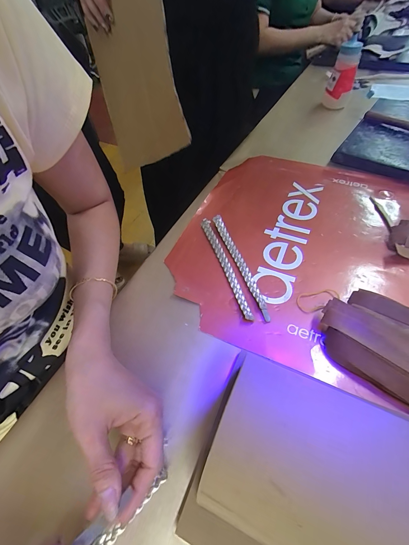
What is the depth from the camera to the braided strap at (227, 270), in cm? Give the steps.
Opposite edges: (203, 219), (251, 321)
True size parallel to the image plane ≈ 16.4 cm
Size in pixels = sqrt((251 - 203)^2 + (321 - 219)^2) = 113 px
Focal length ≈ 250 px
Distance = focal length * true size / size in pixels = 250 * 16.4 / 113 = 36.3 cm
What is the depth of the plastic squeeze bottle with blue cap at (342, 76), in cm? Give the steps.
Opposite edges: (357, 34), (328, 108)
True size parallel to the image plane ≈ 19.6 cm
Size in pixels = sqrt((357 - 328)^2 + (108 - 34)^2) = 79 px
Distance = focal length * true size / size in pixels = 250 * 19.6 / 79 = 62.0 cm
